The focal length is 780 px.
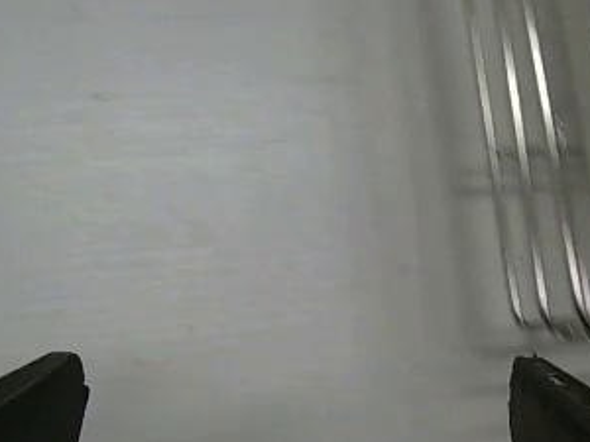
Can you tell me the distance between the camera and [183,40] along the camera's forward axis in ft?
0.931

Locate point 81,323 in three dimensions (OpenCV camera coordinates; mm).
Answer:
(-70, 34, 255)

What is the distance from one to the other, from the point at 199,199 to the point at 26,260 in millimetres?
61

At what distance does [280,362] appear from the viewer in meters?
0.266

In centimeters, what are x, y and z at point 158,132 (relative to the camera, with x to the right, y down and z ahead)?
(-4.7, -3.0, 27.4)

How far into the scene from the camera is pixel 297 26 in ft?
0.967

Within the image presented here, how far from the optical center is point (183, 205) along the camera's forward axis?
10.66 inches

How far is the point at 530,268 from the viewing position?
294 millimetres

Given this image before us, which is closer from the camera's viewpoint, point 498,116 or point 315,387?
point 315,387

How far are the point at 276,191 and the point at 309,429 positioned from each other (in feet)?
0.278

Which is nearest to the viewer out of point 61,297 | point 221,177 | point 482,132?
point 61,297

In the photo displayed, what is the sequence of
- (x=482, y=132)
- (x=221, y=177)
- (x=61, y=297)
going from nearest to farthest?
(x=61, y=297), (x=221, y=177), (x=482, y=132)

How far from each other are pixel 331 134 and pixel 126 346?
0.106 metres

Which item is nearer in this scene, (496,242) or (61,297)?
(61,297)

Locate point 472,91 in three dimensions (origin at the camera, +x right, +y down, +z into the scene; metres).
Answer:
(0.070, -0.050, 0.306)

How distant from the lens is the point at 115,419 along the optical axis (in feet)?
0.822

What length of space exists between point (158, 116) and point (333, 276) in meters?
0.083

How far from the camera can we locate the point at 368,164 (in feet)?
0.949

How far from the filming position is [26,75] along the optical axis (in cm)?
26.9

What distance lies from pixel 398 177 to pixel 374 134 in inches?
0.73

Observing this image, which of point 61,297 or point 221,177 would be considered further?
point 221,177

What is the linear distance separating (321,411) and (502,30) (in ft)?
0.551

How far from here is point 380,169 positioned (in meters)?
0.290
